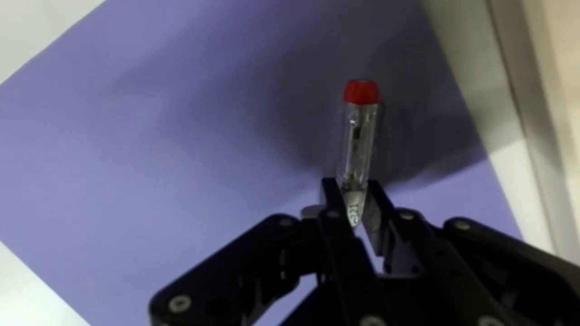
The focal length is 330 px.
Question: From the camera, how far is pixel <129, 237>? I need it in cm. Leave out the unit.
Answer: 19.5

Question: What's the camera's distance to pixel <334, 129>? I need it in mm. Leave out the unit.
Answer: 169

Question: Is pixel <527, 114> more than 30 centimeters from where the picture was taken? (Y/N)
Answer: N

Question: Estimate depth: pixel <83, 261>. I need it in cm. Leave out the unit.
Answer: 20.1

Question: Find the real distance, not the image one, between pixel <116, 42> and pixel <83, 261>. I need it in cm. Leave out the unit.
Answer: 13.2

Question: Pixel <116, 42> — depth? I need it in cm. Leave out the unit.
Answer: 15.6

